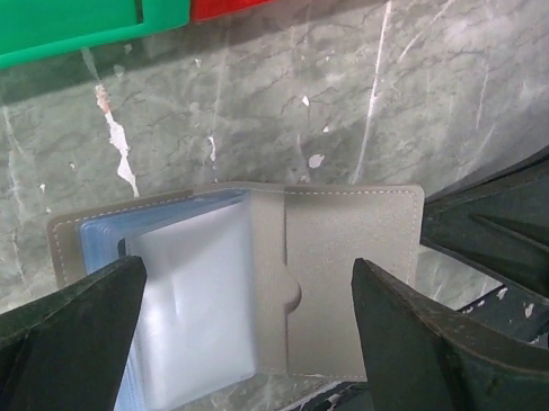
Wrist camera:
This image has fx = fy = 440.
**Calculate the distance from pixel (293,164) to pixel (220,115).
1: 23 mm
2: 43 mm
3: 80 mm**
2

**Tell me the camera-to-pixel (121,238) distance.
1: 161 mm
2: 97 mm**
1

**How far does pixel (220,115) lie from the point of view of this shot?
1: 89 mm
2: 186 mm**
2

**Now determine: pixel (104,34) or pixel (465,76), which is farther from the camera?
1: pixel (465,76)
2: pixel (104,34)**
1

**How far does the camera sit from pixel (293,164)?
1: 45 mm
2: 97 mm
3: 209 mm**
3

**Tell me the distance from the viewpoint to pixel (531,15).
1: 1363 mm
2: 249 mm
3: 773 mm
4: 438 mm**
2

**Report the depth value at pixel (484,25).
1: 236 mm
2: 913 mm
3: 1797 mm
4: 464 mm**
1

